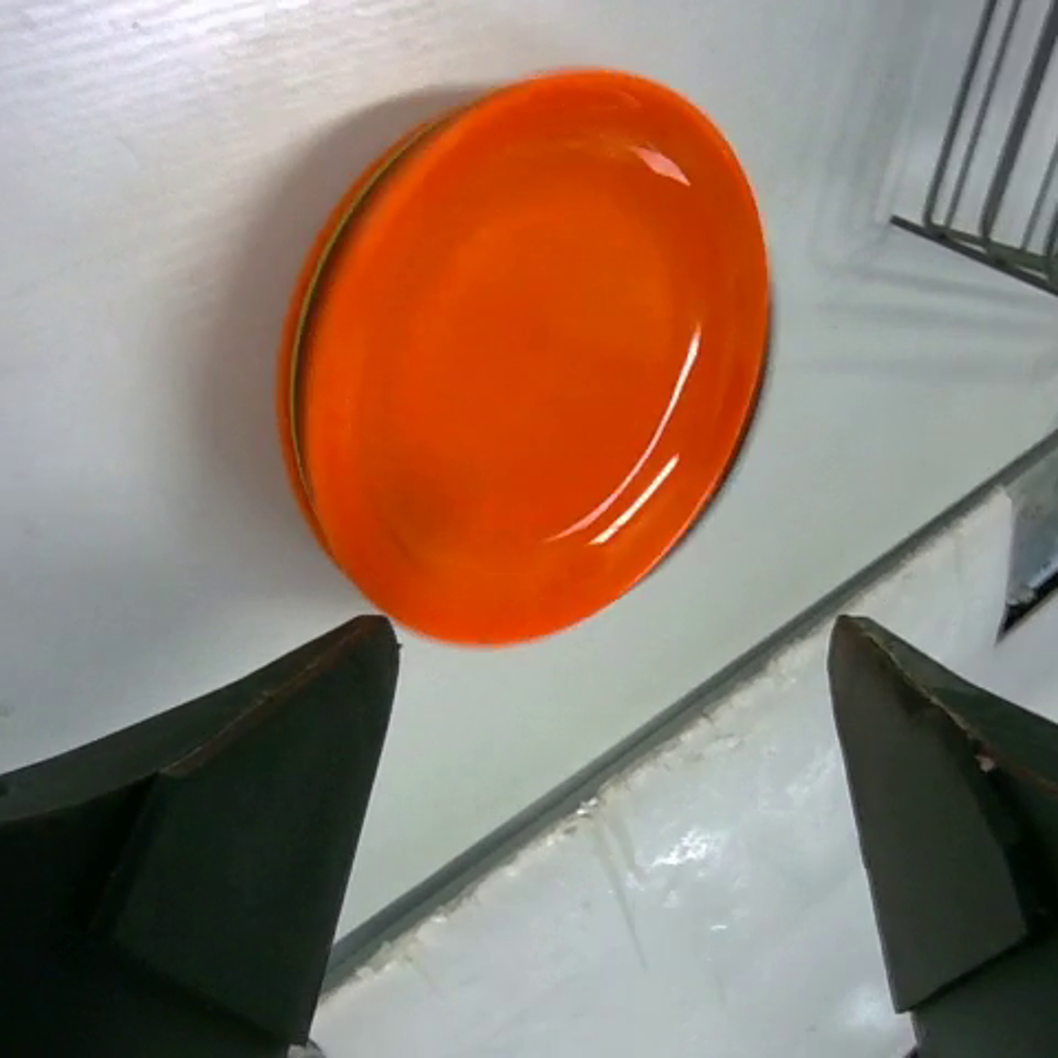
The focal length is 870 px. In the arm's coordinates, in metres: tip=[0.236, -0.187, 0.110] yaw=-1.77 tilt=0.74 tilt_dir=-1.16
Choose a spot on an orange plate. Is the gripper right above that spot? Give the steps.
Orange plate: pixel (534, 342)
Going straight down, the gripper lands at: (378, 453)
Error right in the picture: about 0.049 m
Error up in the picture: about 0.020 m
Picture right, in the arm's axes = (cos(yaw), sin(yaw)) = (cos(-1.77), sin(-1.77)) = (-0.198, -0.980)
Picture up, in the arm's axes = (-sin(yaw), cos(yaw)) = (0.980, -0.198)
Move = error right * picture right + error up * picture up = 0.049 * (-0.198, -0.980) + 0.020 * (0.980, -0.198) = (0.010, -0.052) m
New position = tip + move = (0.236, -0.187) + (0.010, -0.052) = (0.246, -0.239) m
Length of the move = sqrt(0.010^2 + (-0.052)^2) = 0.053 m
Lined up (within 0.02 m)? 0.053 >= 0.02, so no
